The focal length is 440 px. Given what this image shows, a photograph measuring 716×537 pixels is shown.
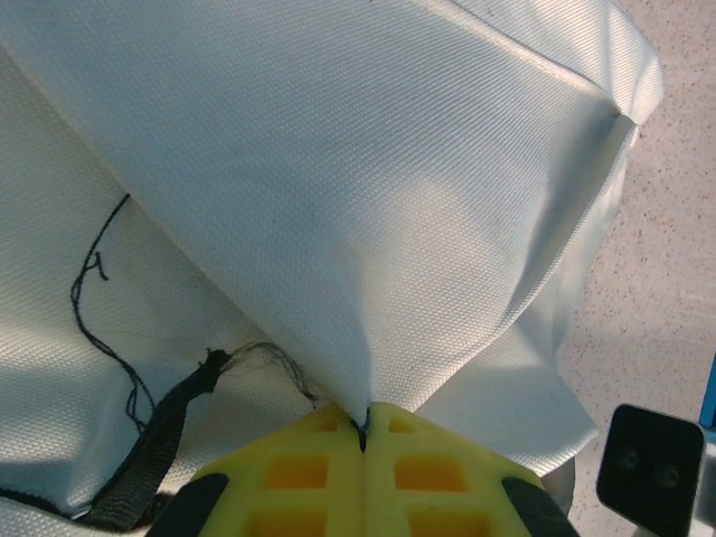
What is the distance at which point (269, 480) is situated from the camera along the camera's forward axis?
0.216ft

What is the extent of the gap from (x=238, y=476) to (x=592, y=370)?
1.229 feet

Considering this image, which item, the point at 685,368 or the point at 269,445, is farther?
the point at 685,368

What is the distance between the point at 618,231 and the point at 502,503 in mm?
360

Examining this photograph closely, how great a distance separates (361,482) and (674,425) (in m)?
0.16

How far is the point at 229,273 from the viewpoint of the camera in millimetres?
89

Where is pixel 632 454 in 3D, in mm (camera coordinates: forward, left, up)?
(172, -110, -75)

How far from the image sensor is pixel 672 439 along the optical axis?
0.16m

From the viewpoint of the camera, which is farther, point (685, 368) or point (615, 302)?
point (685, 368)

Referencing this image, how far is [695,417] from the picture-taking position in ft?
1.59

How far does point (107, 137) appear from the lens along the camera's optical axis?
0.293 ft

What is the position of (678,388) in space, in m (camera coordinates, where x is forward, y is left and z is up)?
(0.453, -0.337, -0.127)

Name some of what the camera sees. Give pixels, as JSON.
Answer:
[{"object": "dark strap", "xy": [157, 448]}]

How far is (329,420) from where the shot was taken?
0.08 meters

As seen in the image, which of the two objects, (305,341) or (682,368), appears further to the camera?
(682,368)

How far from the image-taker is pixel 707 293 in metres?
0.45

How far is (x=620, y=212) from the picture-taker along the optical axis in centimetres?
35.0

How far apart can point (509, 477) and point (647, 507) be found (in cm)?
14.3
